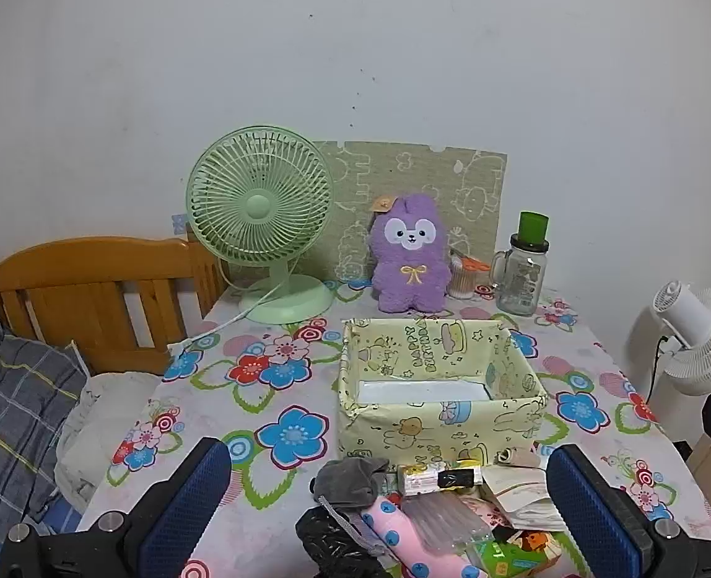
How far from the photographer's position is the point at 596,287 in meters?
0.776

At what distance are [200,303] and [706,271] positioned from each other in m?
1.317

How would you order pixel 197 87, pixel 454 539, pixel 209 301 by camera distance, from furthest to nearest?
pixel 209 301
pixel 197 87
pixel 454 539

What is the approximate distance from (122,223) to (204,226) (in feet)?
1.276

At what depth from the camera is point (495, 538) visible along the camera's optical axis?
24.6cm

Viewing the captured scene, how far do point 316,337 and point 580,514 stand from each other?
0.537 meters

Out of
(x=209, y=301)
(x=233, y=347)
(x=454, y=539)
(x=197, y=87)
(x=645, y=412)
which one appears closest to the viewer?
(x=454, y=539)

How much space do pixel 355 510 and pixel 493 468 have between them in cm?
14.4

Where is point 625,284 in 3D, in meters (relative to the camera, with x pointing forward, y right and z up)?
(0.765, 0.658, 0.031)

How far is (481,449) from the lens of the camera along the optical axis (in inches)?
13.30

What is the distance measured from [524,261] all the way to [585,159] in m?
0.293

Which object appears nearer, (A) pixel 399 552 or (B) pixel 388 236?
(A) pixel 399 552

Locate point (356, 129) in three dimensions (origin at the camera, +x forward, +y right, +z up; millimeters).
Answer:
(677, -3, 303)

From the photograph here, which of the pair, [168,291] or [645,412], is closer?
[645,412]

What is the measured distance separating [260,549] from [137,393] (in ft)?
1.387

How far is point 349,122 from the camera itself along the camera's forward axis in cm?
67.2

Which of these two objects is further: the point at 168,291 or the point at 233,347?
the point at 168,291

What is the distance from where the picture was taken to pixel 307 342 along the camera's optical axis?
0.584m

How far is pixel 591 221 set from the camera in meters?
0.714

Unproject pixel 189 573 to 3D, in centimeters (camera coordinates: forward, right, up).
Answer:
(24.2, -15.4, -24.1)

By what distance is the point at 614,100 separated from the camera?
598 millimetres

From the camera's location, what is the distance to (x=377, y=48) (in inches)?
23.93

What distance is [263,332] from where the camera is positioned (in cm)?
60.9
